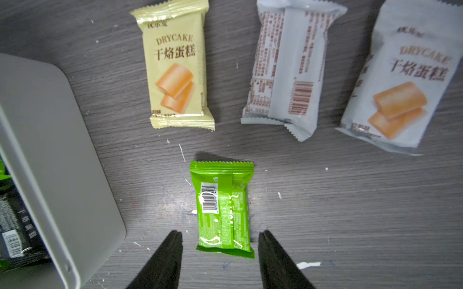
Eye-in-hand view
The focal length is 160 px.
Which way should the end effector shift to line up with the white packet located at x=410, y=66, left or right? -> Right
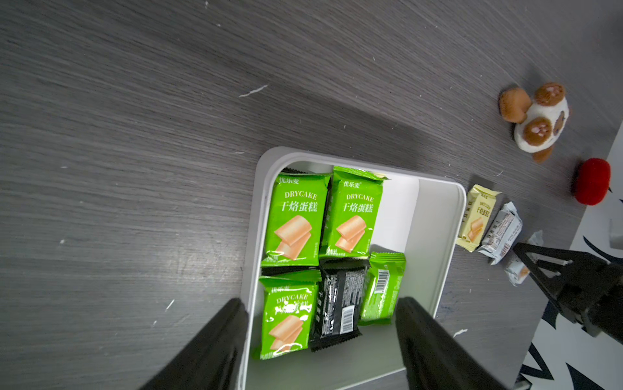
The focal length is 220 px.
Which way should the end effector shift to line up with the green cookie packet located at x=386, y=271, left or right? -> Right
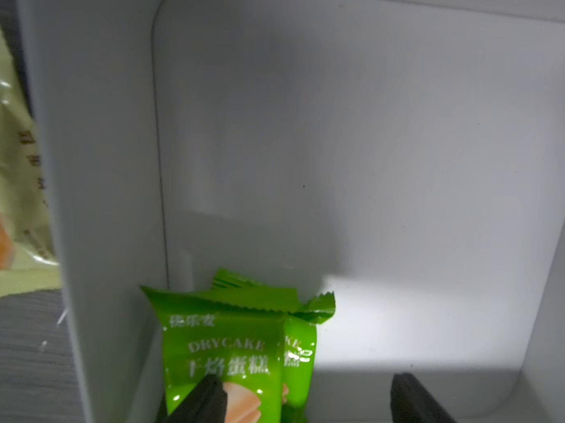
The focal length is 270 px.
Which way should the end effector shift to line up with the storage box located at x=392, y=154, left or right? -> Right
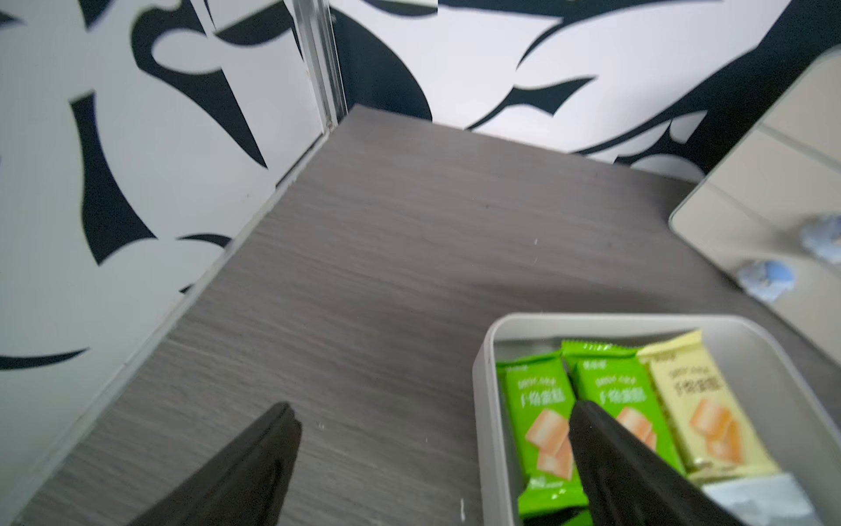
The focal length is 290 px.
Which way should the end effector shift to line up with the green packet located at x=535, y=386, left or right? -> Right
